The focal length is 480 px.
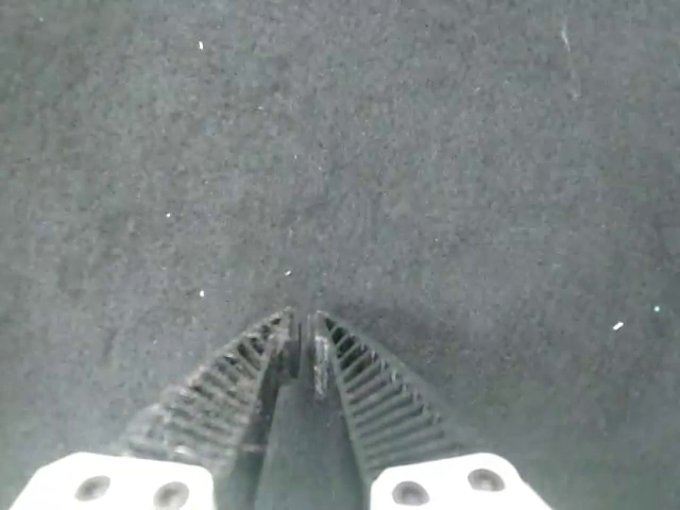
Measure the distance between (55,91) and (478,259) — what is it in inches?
5.16

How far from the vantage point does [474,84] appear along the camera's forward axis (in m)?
0.139

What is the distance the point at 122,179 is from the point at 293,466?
0.093 m

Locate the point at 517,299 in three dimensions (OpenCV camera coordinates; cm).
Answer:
(5.1, 1.4, 13.5)

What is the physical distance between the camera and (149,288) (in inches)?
5.38

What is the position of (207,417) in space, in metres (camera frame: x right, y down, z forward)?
(-0.024, 0.032, 0.091)

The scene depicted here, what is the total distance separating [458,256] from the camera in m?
0.136

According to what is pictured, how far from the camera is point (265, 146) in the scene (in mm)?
139

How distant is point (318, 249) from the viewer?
0.448 feet

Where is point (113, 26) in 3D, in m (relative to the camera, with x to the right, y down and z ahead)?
(-0.065, -0.065, 0.142)

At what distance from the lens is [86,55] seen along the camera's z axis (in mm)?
141

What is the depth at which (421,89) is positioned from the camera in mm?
139

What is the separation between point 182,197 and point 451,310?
0.083 metres

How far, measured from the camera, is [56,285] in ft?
0.450

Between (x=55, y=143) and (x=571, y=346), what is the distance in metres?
0.156

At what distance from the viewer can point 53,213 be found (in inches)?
5.45

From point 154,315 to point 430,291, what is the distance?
78mm

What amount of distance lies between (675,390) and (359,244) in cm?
9.5
